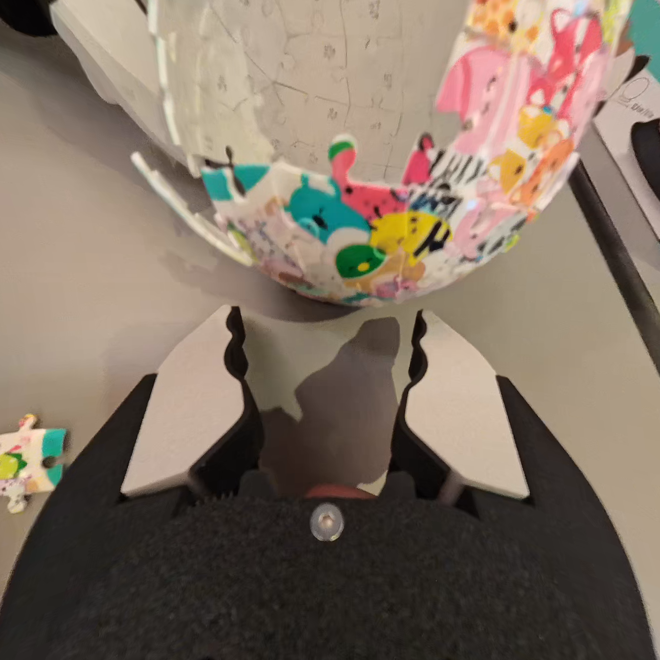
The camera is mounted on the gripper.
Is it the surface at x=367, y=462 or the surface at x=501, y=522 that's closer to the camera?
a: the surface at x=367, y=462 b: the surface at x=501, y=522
b: the surface at x=501, y=522
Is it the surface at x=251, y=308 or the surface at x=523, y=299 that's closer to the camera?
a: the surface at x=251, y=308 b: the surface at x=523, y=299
a: the surface at x=251, y=308
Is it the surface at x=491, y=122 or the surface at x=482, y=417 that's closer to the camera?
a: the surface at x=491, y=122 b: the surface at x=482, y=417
a: the surface at x=491, y=122
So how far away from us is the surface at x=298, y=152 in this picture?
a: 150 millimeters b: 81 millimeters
b: 81 millimeters
